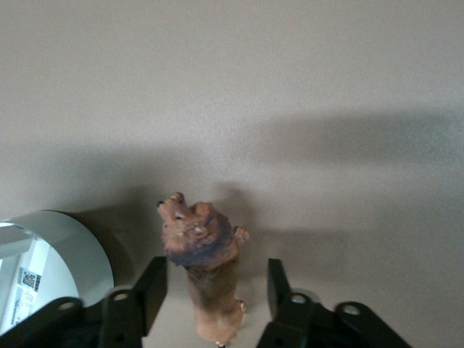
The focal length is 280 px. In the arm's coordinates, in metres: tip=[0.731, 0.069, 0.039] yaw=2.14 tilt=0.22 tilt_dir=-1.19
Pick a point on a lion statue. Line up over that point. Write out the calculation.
Lion statue: pixel (205, 270)
Going straight down, the gripper lands at: (216, 283)
Gap right in the image: about 0.001 m
Gap up in the image: about 0.017 m
Image right, in the arm's axes = (cos(yaw), sin(yaw)) = (cos(2.14), sin(2.14)) = (-0.539, 0.842)
Image up, in the arm's axes = (-sin(yaw), cos(yaw)) = (-0.842, -0.539)
Move = gap right * image right + gap up * image up = 0.001 * (-0.539, 0.842) + 0.017 * (-0.842, -0.539) = (-0.015, -0.008) m
Target = tip + move = (0.731, 0.069) + (-0.015, -0.008) = (0.716, 0.061) m
Length of the move = sqrt((-0.015)^2 + (-0.008)^2) = 0.017 m
Already lined up (within 0.02 m)? 0.017 < 0.02, so yes
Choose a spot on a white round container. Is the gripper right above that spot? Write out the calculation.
White round container: pixel (54, 264)
Going straight down, the gripper lands at: (216, 283)
Gap right in the image: about -0.120 m
Gap up in the image: about 0.001 m
Image right, in the arm's axes = (cos(yaw), sin(yaw)) = (cos(2.14), sin(2.14)) = (-0.539, 0.842)
Image up, in the arm's axes = (-sin(yaw), cos(yaw)) = (-0.842, -0.539)
Move = gap right * image right + gap up * image up = -0.120 * (-0.539, 0.842) + 0.001 * (-0.842, -0.539) = (0.064, -0.102) m
Target = tip + move = (0.731, 0.069) + (0.064, -0.102) = (0.795, -0.033) m
Length of the move = sqrt(0.064^2 + (-0.102)^2) = 0.120 m
Lined up (within 0.02 m)? 0.120 >= 0.02, so no
